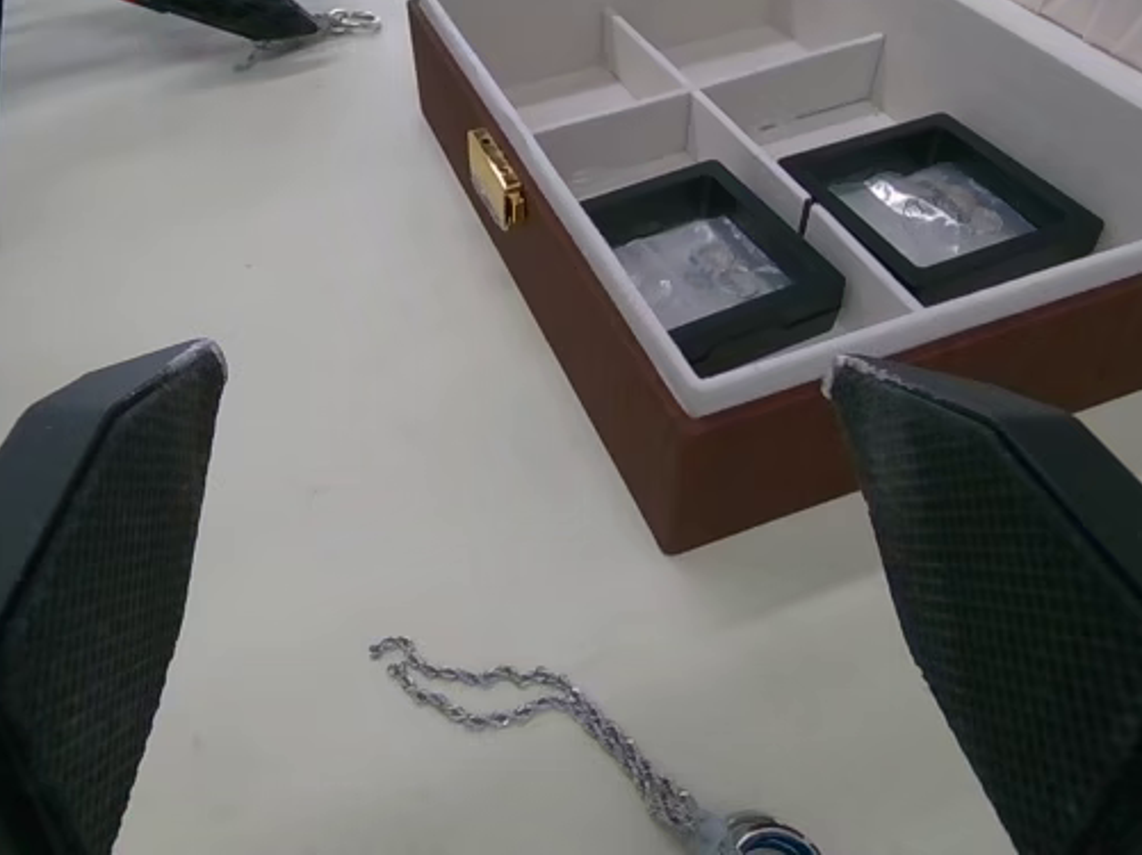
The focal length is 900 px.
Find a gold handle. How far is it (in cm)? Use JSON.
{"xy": [495, 181], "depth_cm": 26.4}
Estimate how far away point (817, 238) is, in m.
0.266
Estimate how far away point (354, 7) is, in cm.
45.2
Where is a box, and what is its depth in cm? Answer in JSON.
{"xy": [764, 35], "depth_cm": 37.6}
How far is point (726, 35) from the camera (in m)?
0.374
